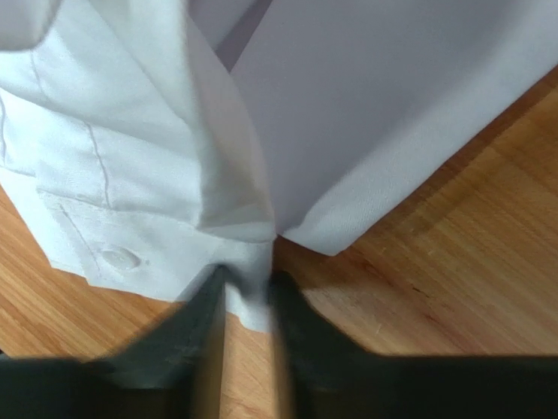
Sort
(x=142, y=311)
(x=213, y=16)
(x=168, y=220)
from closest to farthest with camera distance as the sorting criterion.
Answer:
(x=213, y=16) < (x=168, y=220) < (x=142, y=311)

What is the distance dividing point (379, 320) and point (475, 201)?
0.049 m

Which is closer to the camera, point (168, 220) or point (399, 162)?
point (399, 162)

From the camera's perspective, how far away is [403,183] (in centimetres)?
11.2

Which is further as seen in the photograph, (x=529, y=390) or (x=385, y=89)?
(x=385, y=89)

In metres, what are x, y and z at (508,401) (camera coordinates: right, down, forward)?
(0.015, 0.013, 0.033)

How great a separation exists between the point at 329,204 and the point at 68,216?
0.084m

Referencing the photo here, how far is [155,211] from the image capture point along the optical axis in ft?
0.428

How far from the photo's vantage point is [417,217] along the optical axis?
0.120m

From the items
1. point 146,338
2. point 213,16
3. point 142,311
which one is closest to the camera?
point 146,338

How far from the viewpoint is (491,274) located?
0.389 ft

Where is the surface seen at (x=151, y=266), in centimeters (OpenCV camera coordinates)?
(-4.1, 1.8, 15.2)

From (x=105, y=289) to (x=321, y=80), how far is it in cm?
14.6

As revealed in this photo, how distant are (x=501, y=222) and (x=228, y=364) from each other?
4.77 inches

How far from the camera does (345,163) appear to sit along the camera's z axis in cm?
11.4

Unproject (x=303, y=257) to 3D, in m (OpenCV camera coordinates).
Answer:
(0.007, 0.014, 0.144)

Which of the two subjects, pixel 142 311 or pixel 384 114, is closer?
pixel 384 114

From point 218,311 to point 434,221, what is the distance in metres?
0.056

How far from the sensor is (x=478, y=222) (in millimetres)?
113

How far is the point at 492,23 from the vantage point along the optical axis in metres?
0.088

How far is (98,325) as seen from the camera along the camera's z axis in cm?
22.6

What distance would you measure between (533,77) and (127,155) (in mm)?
90

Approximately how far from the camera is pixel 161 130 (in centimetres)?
10.8
